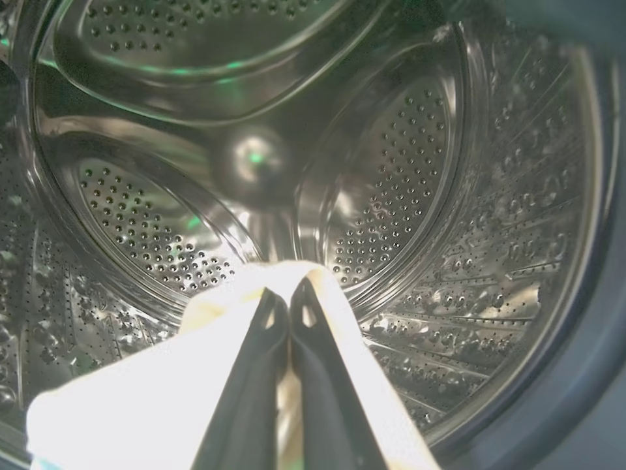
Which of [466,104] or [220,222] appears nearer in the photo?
[466,104]

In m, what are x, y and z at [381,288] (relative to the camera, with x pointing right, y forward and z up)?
(0.084, 0.405, -0.068)

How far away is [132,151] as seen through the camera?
13.84 inches

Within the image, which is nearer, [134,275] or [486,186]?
[486,186]

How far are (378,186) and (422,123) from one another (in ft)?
0.268

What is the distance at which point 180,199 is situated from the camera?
15.05 inches

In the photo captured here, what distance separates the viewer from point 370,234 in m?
0.393

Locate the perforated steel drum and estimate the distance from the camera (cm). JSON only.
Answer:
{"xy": [402, 162], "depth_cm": 36.8}

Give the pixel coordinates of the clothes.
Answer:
(154,392)

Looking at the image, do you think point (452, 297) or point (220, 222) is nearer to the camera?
point (452, 297)

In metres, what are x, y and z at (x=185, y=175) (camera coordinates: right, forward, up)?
(-0.154, 0.372, 0.071)

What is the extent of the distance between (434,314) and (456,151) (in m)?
0.170

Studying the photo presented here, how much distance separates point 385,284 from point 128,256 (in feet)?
1.064

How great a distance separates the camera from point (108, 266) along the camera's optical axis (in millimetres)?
368

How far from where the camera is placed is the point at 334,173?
14.89 inches

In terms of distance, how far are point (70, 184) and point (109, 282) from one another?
122 mm

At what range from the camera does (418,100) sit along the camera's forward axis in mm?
339

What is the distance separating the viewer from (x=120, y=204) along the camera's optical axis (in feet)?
1.206

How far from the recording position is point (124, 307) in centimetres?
35.8
